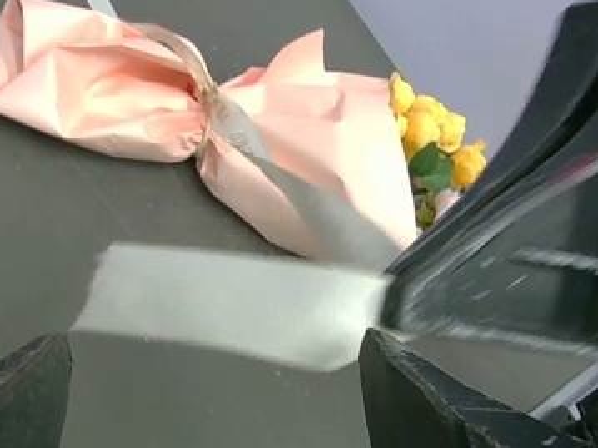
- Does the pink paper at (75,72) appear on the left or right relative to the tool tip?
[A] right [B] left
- B
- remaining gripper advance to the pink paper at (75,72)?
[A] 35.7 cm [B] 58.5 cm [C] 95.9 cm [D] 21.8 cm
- A
